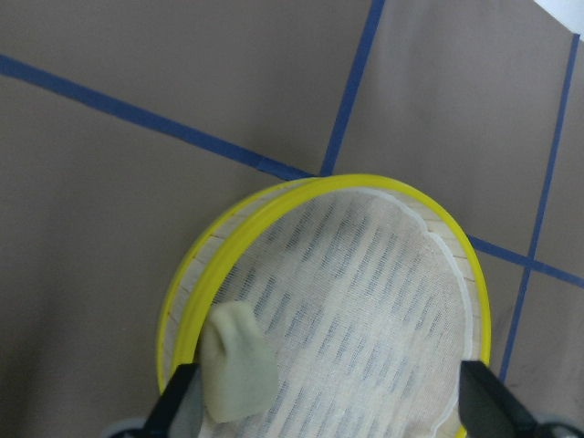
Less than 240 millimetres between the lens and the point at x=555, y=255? no
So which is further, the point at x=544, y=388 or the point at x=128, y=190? point at x=544, y=388
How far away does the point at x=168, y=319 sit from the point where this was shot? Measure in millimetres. 242
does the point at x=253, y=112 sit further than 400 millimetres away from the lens no
